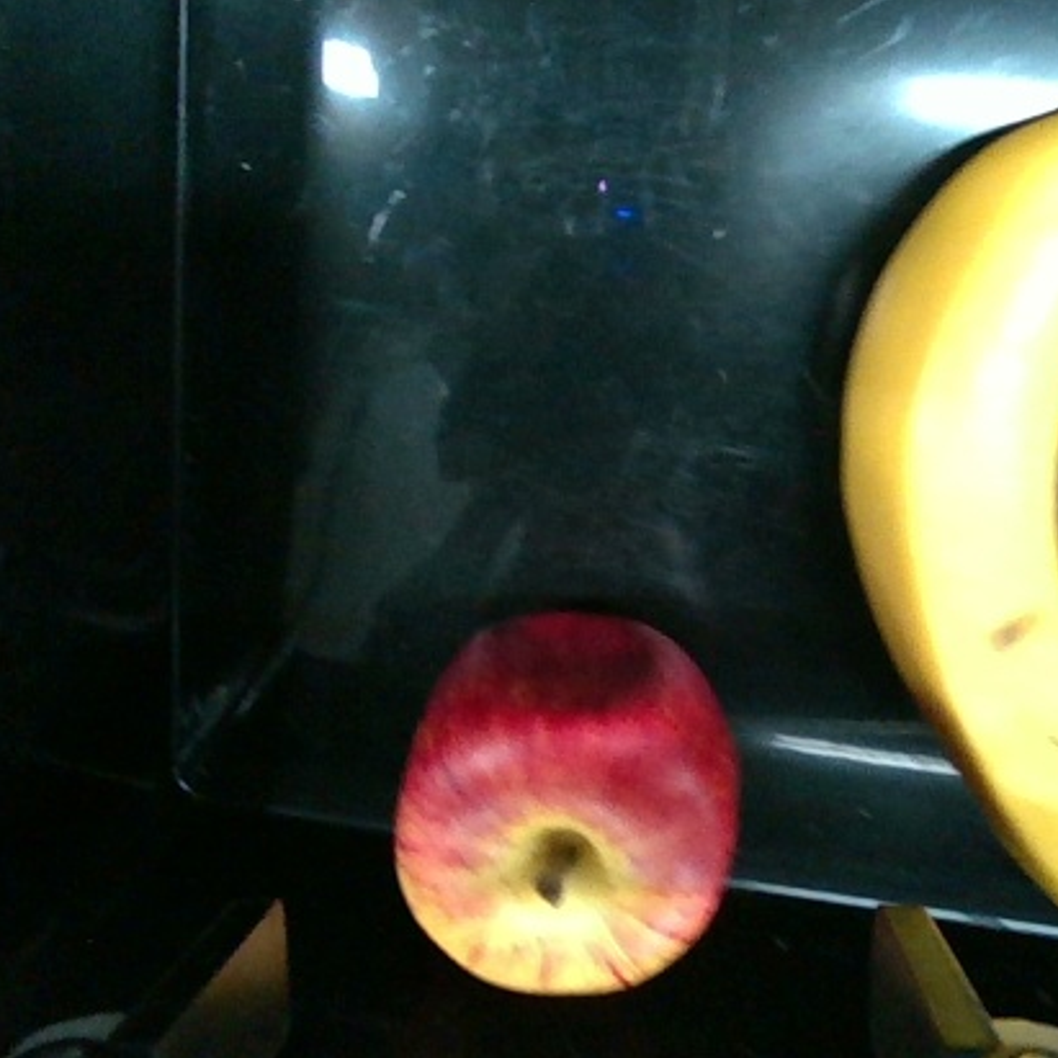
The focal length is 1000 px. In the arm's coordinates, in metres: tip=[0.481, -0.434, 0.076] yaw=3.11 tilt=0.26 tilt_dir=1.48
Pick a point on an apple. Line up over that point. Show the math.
Apple: pixel (565, 799)
Spot straight below the gripper: (584, 905)
Offset right in the picture ≈ -0.003 m
Offset up in the picture ≈ 0.020 m
Picture right, in the arm's axes = (cos(yaw), sin(yaw)) = (cos(3.11), sin(3.11)) = (-1.000, 0.032)
Picture up, in the arm's axes = (-sin(yaw), cos(yaw)) = (-0.032, -1.000)
Move = offset right × picture right + offset up × picture up = -0.003 × (-1.000, 0.032) + 0.020 × (-0.032, -1.000) = (0.002, -0.020) m
Goal = tip + move = (0.481, -0.434) + (0.002, -0.020) = (0.483, -0.454) m
Length of the move = √(0.002² + (-0.020)²) = 0.02010 m
Already lined up (within 0.02 m)? 0.02010 ≥ 0.02, so no
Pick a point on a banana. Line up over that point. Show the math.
Banana: pixel (994, 467)
Spot straight below the gripper: (584, 905)
Offset right in the picture ≈ 0.075 m
Offset up in the picture ≈ 0.070 m
Picture right, in the arm's axes = (cos(yaw), sin(yaw)) = (cos(3.11), sin(3.11)) = (-1.000, 0.032)
Picture up, in the arm's axes = (-sin(yaw), cos(yaw)) = (-0.032, -1.000)
Move = offset right × picture right + offset up × picture up = 0.075 × (-1.000, 0.032) + 0.070 × (-0.032, -1.000) = (-0.077, -0.068) m
Goal = tip + move = (0.481, -0.434) + (-0.077, -0.068) = (0.404, -0.502) m
Length of the move = √((-0.077)² + (-0.068)²) = 0.103 m
Already lined up (within 0.02 m)? 0.103 ≥ 0.02, so no
